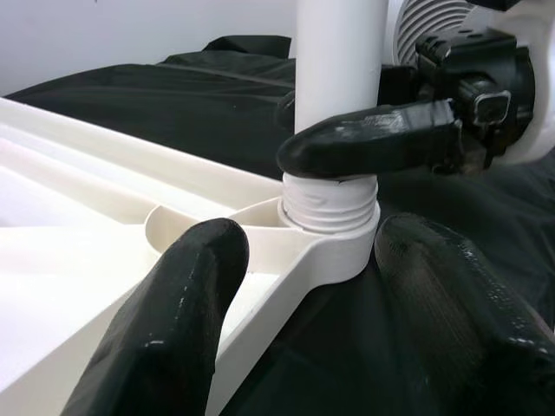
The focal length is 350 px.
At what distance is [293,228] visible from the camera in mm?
177

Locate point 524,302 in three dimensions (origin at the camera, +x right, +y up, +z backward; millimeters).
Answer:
(42, -17, -60)

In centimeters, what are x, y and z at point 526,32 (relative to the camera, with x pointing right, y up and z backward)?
(9.4, 6.7, -13.5)

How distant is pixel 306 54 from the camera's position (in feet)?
0.479

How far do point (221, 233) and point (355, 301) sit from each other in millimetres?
106

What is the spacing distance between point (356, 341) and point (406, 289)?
8.3cm

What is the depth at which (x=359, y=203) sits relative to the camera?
0.549 ft

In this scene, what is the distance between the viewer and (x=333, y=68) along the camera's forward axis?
142 millimetres

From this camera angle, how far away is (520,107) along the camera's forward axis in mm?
139

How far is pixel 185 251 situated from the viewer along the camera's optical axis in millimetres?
75

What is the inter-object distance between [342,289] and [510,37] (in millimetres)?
130

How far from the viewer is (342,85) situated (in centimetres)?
14.5

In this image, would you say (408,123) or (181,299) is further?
(408,123)

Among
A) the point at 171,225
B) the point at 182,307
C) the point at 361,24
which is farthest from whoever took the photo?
the point at 171,225

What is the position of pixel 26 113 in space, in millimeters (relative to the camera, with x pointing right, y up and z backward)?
(-231, 84, -314)

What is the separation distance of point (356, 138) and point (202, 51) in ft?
2.061

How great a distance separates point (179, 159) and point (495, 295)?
21.2cm

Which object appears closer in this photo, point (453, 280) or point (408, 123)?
point (453, 280)

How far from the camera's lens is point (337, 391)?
13.6 centimetres

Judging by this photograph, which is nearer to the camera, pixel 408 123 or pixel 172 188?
pixel 408 123

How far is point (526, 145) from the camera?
14.6 cm

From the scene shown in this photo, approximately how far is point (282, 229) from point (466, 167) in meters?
0.088

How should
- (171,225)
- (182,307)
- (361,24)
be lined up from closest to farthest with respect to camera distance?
(182,307), (361,24), (171,225)
